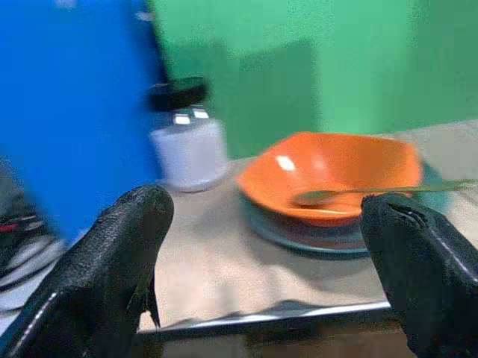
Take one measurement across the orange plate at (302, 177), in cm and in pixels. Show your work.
True size: about 17.6 cm
Edges: (239, 175), (419, 183)
Size in pixels = sqrt((419 - 239)^2 + (183 - 175)^2) = 180 px
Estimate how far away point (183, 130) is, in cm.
42.2
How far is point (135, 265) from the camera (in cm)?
7.3
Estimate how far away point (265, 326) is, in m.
0.25
